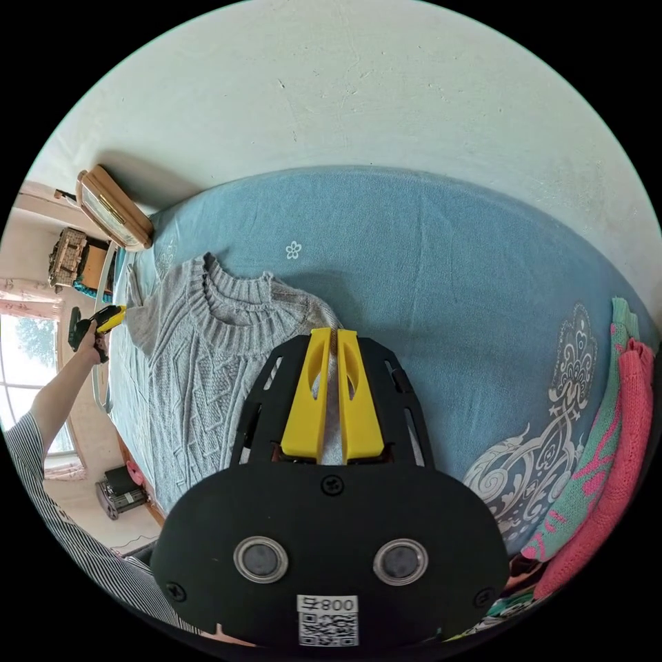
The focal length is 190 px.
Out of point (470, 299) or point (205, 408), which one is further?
point (205, 408)

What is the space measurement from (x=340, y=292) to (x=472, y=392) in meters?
0.257

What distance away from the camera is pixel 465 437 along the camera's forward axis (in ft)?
0.788

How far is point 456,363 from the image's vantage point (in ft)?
0.818

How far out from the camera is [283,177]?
347 millimetres

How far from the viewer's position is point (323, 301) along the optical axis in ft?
0.970

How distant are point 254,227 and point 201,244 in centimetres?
20.3

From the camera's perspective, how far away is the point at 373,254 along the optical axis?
0.286 metres

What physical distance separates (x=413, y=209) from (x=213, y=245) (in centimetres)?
45.6

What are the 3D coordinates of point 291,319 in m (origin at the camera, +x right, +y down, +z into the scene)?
(-0.070, -0.029, 0.313)

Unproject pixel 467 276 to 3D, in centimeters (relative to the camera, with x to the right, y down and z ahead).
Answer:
(19.9, -9.1, 24.3)

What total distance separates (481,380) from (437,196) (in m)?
0.307

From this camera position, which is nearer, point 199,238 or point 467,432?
point 467,432

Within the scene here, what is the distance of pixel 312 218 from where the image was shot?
31.9cm

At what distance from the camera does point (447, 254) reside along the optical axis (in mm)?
252

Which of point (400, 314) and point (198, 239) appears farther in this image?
point (198, 239)

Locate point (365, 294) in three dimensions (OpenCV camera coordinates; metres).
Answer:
(0.047, -0.065, 0.290)

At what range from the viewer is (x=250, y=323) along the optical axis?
0.346 meters

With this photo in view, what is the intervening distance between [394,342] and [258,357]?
0.232 metres

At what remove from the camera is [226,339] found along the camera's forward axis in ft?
1.178

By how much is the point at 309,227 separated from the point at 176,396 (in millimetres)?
548
